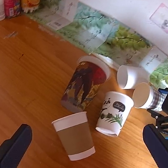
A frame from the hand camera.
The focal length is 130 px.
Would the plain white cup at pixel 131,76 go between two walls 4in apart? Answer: Yes
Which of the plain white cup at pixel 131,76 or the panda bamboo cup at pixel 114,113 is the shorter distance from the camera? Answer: panda bamboo cup
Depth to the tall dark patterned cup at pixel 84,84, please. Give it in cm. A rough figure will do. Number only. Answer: 27
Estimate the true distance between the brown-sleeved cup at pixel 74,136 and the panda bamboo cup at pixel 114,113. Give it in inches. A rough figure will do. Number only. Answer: 4
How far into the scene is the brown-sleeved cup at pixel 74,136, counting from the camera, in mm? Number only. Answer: 220
